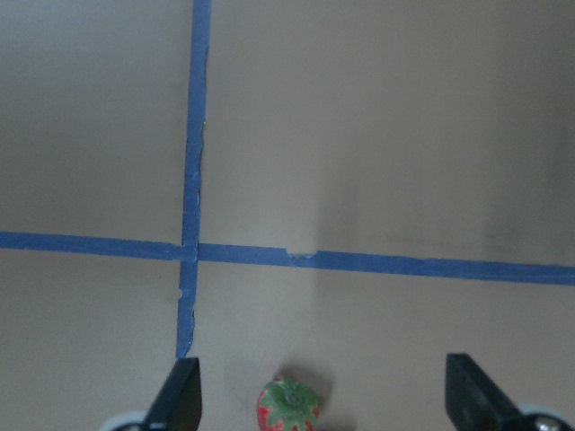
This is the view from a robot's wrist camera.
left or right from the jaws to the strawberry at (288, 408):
left
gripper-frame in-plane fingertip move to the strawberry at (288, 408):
left by 1.3 cm, down by 4.0 cm
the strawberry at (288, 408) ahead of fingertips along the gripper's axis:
3.9 cm
